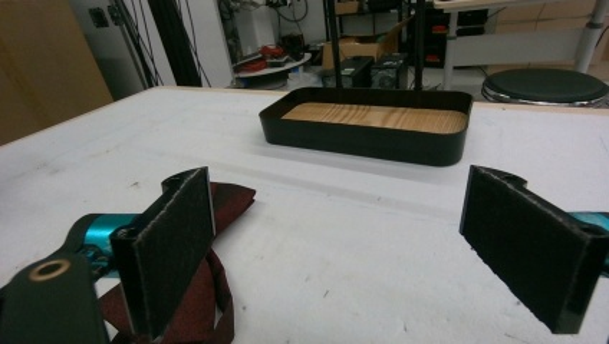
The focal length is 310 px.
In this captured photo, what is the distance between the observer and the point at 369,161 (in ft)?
0.907

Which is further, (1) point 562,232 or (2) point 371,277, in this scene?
(2) point 371,277

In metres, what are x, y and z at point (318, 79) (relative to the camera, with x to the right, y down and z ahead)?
(0.117, -0.771, 2.614)

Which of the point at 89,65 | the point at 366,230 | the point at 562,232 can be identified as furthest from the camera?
the point at 89,65

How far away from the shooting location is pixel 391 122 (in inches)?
12.35

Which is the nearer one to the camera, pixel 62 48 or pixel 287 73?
pixel 62 48

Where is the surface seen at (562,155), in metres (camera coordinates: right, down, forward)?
(0.203, -0.013, 0.244)

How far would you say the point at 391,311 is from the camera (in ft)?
0.504

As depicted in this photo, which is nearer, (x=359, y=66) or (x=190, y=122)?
(x=190, y=122)

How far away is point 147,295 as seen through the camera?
0.065m

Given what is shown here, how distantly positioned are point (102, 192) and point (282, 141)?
0.178 m

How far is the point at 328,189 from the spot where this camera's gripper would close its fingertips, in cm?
13.7

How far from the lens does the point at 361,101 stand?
358 mm

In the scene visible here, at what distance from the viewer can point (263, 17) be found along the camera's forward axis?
110.88 inches

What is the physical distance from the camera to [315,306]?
0.162 meters

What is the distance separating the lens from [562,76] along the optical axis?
0.963 meters

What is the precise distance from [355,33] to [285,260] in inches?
124.24

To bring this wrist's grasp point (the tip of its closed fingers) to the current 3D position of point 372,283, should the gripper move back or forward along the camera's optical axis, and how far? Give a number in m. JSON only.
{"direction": "forward", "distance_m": 0.057}

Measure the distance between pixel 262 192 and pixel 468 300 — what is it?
16.3cm

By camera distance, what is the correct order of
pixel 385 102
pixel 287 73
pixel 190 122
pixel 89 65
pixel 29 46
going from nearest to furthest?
pixel 385 102
pixel 190 122
pixel 29 46
pixel 89 65
pixel 287 73

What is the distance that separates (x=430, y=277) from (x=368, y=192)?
0.084m

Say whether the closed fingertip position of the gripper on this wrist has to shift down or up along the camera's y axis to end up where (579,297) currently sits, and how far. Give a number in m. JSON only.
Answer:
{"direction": "down", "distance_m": 0.018}

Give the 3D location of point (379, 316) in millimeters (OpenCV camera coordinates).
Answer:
(37, 71, 152)

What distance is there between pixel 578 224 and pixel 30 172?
0.469 metres

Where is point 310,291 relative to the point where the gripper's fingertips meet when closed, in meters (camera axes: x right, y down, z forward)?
(-0.005, 0.059, 0.058)

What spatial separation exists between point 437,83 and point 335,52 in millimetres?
1974

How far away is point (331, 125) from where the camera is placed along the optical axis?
11.03 inches
